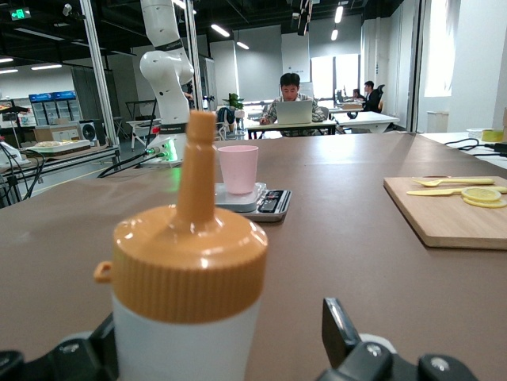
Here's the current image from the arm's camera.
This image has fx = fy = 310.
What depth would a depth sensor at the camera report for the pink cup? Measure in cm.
About 54.9 cm.
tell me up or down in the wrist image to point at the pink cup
Up.
